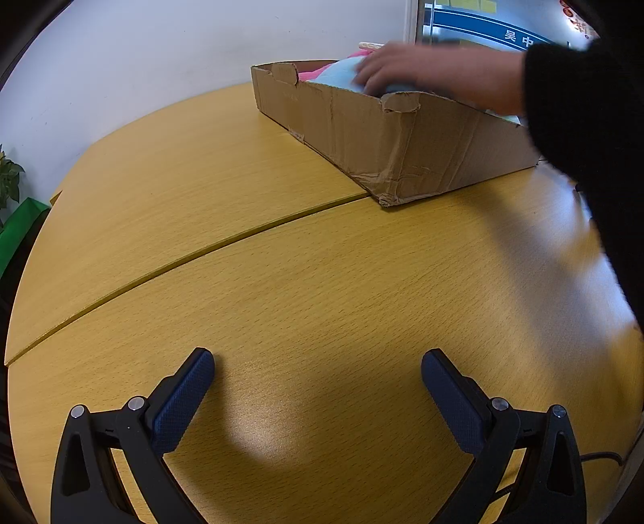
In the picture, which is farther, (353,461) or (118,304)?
(118,304)

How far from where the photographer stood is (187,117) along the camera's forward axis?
16.89 inches

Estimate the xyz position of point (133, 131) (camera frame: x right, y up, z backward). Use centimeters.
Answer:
(-50.9, 40.0, -44.7)

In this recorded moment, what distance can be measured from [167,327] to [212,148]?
0.897 feet

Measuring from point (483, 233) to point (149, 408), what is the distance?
10.54 inches

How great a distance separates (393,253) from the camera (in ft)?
0.588

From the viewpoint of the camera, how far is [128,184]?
0.868 ft

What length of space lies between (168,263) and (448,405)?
0.210m

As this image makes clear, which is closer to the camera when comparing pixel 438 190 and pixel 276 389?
pixel 276 389

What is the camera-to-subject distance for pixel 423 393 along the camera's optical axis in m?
0.118

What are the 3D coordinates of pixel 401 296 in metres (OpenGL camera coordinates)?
(0.055, -0.013, -0.157)

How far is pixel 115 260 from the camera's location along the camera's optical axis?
18.0 centimetres

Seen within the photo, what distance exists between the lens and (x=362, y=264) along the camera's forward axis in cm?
17.3

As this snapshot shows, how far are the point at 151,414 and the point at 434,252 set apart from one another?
0.201 meters

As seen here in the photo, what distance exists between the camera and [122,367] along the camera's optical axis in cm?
12.4

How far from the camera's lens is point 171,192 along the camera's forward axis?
236mm

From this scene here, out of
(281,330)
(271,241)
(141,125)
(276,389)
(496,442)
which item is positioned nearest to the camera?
(496,442)
